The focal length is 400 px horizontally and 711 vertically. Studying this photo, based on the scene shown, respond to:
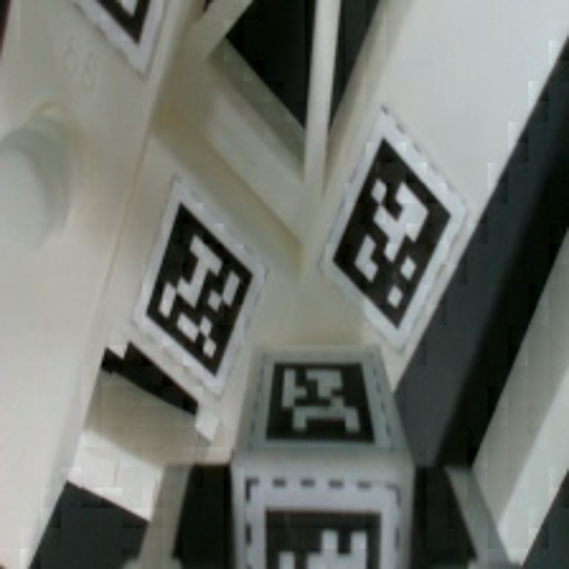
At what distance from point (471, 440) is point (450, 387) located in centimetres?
2.5

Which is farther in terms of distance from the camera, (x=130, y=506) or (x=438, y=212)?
(x=130, y=506)

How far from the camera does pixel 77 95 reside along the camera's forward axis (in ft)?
0.29

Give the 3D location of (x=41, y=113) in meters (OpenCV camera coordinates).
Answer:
(-0.056, -0.021, 0.091)

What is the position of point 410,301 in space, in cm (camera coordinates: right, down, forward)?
(3.1, 0.3, 10.1)

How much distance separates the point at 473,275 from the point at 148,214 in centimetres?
16.8

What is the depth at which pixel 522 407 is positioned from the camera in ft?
0.67

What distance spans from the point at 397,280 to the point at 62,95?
3.21 inches

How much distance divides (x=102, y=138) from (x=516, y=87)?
9.3 cm

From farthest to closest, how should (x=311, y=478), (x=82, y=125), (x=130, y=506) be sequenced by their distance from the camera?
(x=130, y=506) > (x=82, y=125) > (x=311, y=478)

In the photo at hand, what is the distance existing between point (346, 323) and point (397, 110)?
0.03m

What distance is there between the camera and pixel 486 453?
224 millimetres

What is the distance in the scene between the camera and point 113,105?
0.297 ft

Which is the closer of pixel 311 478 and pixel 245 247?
pixel 311 478

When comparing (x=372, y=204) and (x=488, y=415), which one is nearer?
(x=372, y=204)

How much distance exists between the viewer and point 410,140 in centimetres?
9.2

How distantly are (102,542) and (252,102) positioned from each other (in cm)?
21.1

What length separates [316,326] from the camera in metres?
0.10

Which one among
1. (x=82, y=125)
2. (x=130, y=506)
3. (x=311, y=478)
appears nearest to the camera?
(x=311, y=478)

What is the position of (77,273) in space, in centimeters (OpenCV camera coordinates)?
(-5.2, -0.1, 10.0)

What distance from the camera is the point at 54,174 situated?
8.3 cm

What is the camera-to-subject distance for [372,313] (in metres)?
0.10

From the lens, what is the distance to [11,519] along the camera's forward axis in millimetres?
118
